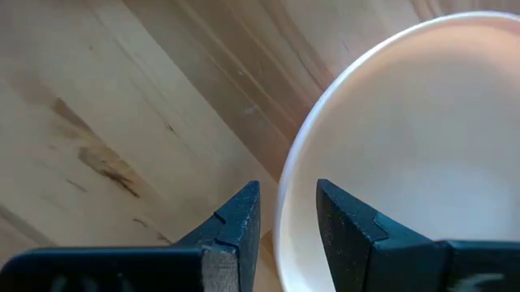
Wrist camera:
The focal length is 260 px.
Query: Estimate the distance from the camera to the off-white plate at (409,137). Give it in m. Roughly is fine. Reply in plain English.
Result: It's roughly 0.14 m from the lens.
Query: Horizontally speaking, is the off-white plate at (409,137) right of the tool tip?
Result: Yes.
